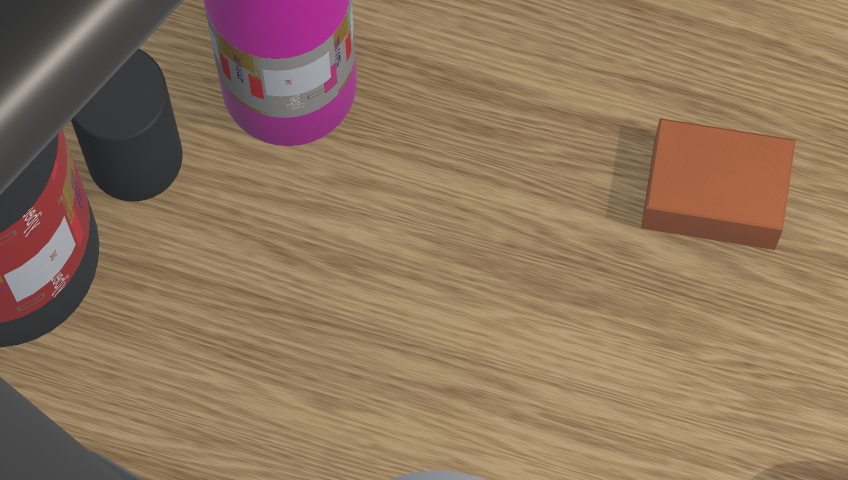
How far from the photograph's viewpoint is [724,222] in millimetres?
1311

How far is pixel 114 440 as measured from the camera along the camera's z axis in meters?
1.316

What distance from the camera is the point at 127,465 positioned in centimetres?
131.3

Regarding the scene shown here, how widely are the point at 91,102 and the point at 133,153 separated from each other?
0.099ft

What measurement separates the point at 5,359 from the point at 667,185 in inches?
11.56

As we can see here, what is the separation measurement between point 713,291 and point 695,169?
57 mm

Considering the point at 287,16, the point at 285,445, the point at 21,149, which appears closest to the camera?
the point at 21,149

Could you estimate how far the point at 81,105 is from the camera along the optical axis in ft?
2.175

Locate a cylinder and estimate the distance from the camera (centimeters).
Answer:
(131, 132), 126.1 centimeters

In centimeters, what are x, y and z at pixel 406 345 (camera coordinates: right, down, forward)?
(-0.8, 4.5, 132.7)

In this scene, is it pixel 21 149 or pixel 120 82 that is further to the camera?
pixel 120 82

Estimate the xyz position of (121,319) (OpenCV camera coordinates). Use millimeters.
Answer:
(-131, 34, 1330)

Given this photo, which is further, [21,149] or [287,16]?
[287,16]

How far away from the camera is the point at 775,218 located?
1.308 meters

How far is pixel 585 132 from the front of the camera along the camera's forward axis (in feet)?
4.441

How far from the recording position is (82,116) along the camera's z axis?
126.3 cm

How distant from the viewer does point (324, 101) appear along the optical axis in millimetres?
1310
